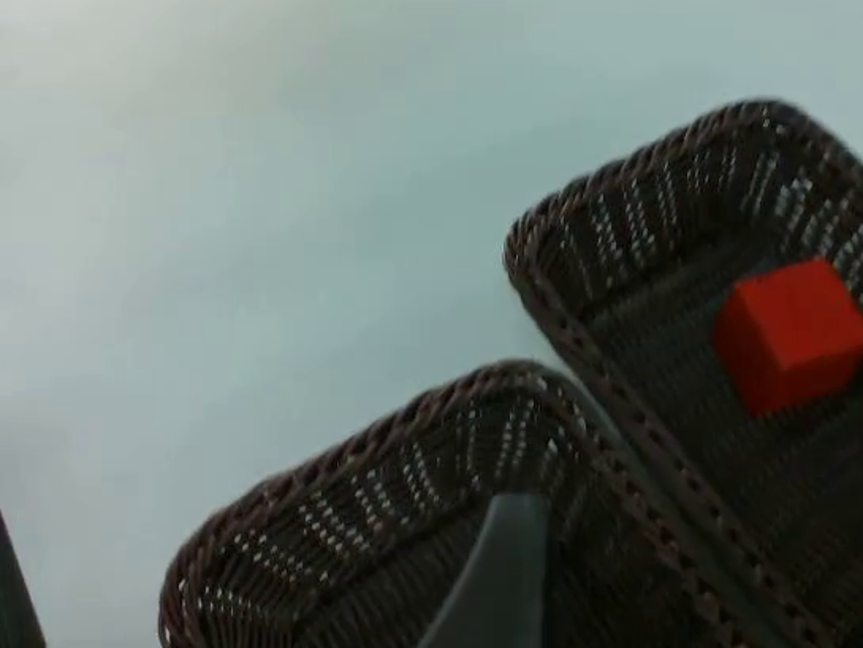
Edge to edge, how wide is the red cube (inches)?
2.8 inches.
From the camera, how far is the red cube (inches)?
17.4 inches.
